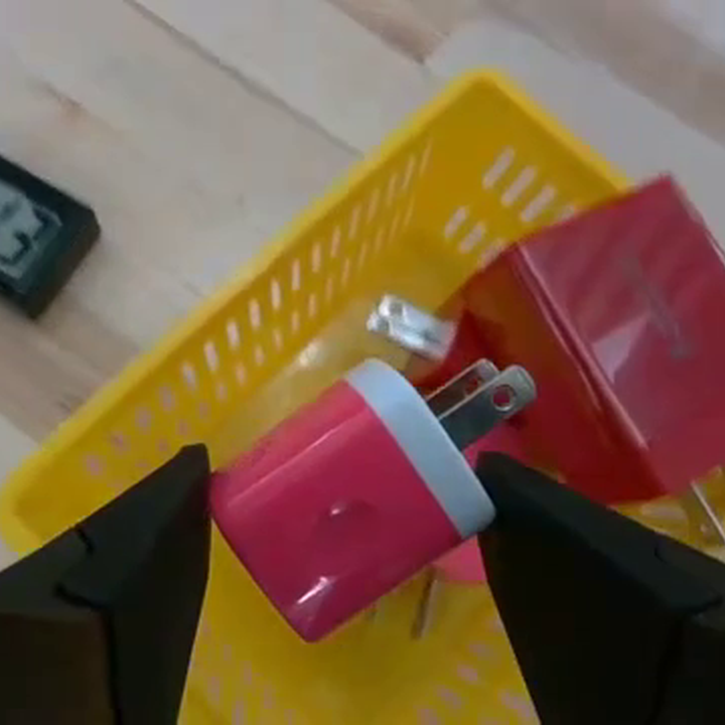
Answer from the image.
If you slide a card upward over the picture from the bottom, which of the pink plug-in charger block at (335,506) or the red plug-in charger block at (637,343) disappears sooner?
=> the pink plug-in charger block
A curtain drawn across the picture starting from the right side would cover which first, the pink plug-in charger block at (335,506) or the red plug-in charger block at (637,343)?
=> the red plug-in charger block
Suppose a toss meant for the red plug-in charger block at (637,343) hit the pink plug-in charger block at (335,506) instead. Did it go wide to the right or left of the target, as seen by the camera?
=> left
